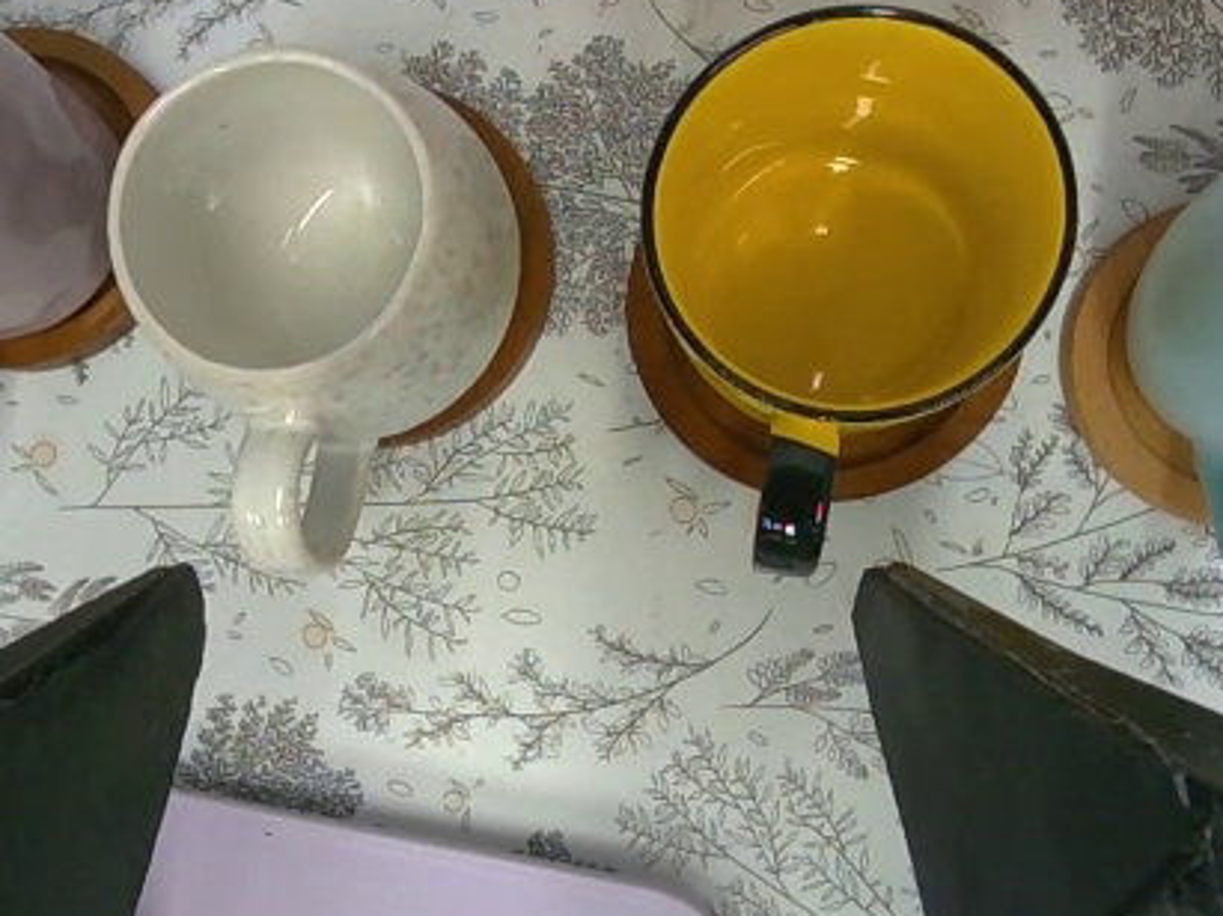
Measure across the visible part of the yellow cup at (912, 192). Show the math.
Actual size ≈ 9.0 cm
Edges: (694, 372), (1036, 91)
Size in pixels = sqrt((1036 - 694)^2 + (372 - 91)^2) = 443 px
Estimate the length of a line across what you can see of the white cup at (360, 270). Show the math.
Actual size ≈ 9.0 cm
Edges: (169, 363), (510, 199)
Size in pixels = sqrt((510 - 169)^2 + (363 - 199)^2) = 378 px
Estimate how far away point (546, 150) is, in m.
0.349
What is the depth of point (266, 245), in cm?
32.7
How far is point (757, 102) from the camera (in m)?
0.274
